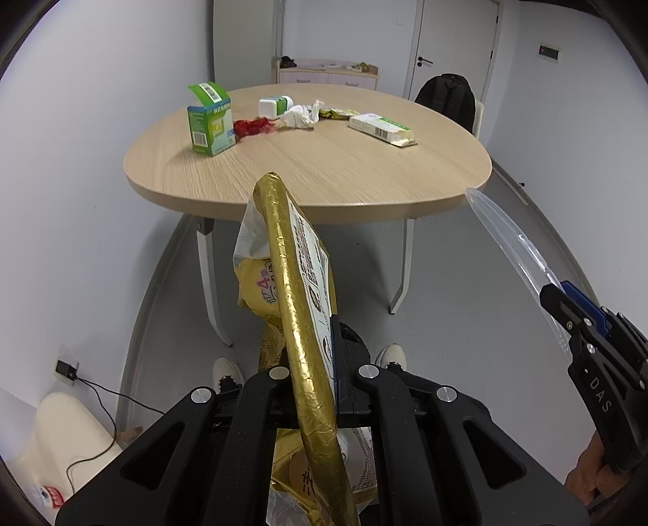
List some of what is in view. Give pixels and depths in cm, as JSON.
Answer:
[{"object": "gold foil snack bag", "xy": [298, 308], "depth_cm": 8.1}, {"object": "green carton", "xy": [209, 121], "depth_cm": 25.3}, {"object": "small white-green box", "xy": [273, 107], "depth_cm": 37.5}, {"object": "yellow wrapper", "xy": [338, 114], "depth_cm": 40.3}, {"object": "red wrapper", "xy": [252, 126], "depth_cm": 33.6}, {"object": "round wooden table", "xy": [324, 170], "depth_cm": 26.8}]

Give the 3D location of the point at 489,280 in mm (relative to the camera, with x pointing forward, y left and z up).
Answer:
(1142, -918, -78)

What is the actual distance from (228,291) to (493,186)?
244.4cm

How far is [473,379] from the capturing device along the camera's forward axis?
2.604ft

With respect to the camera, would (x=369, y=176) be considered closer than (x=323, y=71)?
Yes

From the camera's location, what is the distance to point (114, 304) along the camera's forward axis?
2.180 feet

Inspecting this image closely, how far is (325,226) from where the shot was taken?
131.5 centimetres

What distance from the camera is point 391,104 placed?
22.52 inches

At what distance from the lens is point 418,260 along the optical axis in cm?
119.8

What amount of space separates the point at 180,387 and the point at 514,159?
3289mm

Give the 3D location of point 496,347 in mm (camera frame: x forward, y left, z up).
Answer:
(884, -795, -372)

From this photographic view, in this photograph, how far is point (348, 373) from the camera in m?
0.083

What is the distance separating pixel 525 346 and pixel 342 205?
1269 millimetres

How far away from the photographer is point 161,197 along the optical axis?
241mm

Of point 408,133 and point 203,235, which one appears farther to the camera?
point 203,235

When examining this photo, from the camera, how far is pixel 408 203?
0.240 metres

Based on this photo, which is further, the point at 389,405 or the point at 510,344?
the point at 510,344

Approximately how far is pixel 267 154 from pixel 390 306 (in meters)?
0.838
